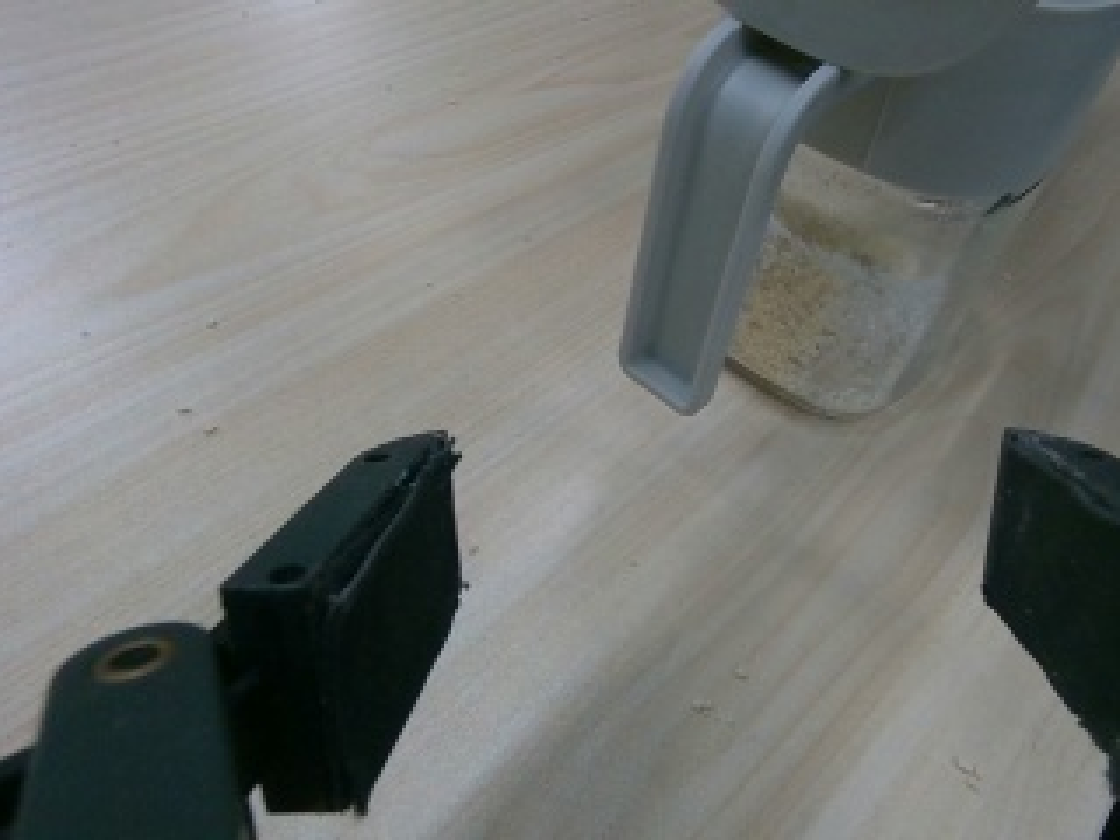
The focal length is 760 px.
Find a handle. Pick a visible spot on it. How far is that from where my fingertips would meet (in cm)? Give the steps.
Where the fingertips would meet: pixel (730, 470), depth ~ 11.4 cm
Handle: pixel (754, 89), depth ~ 12.3 cm
Ahead = object depth - fingertip depth = 12.3 - 11.4 = 0.9 cm
Right of the fingertips ~ 0.5 cm
Down from the fingertips ~ -6.1 cm
Straight-line distance = sqrt(ahead**2 + right**2 + down**2) = sqrt(0.9**2 + 0.5**2 + (-6.1)**2) = 6.2 cm
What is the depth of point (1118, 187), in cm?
29.4
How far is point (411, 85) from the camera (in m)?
0.275
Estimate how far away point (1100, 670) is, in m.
0.078
